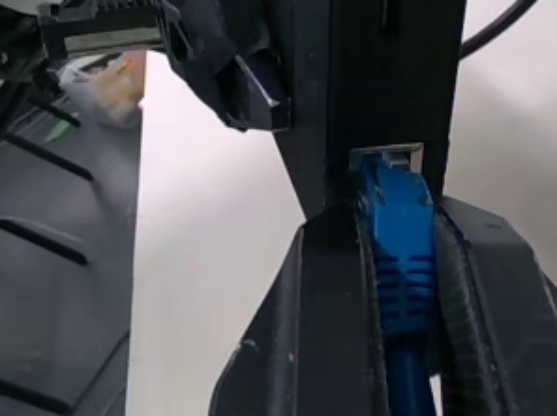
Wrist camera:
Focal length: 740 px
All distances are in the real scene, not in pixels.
1. Point <415, 381> is how far from point <376, 371>?
1.8 cm
2. Point <265, 345> is how far from point <544, 156>?
22.7 cm
3. Point <225, 398> is how far from point <486, 347>?
2.4 cm
4. How do point <415, 381> and point <544, 156> compare, which is closer to the camera?
Point <415, 381>
